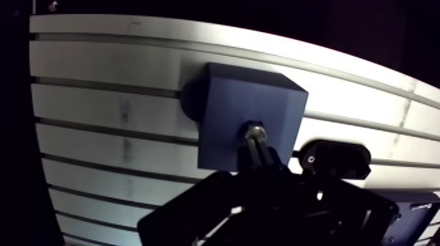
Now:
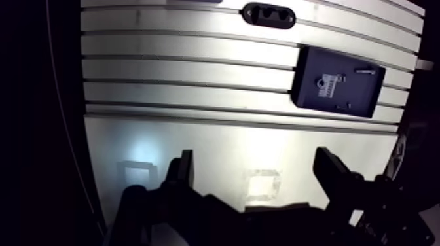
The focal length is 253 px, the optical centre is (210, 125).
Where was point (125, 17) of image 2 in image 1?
[105, 146]
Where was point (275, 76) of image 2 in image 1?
hidden
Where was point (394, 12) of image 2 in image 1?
out of view
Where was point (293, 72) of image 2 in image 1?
hidden
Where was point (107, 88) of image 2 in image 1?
[88, 228]
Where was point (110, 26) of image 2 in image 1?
[82, 155]
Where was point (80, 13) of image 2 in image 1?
[36, 125]
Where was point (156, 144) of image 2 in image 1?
out of view
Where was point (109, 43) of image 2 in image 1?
[84, 178]
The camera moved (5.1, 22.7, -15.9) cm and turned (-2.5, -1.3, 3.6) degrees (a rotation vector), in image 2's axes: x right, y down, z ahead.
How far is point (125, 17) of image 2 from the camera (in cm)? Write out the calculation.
Match in image 1: (105, 146)
Lens distortion: too large to triangulate
Depth by eye ~ 43.1 cm
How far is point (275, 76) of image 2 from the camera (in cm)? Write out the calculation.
Match in image 1: hidden, so can't triangulate
Depth by eye ~ 49.2 cm
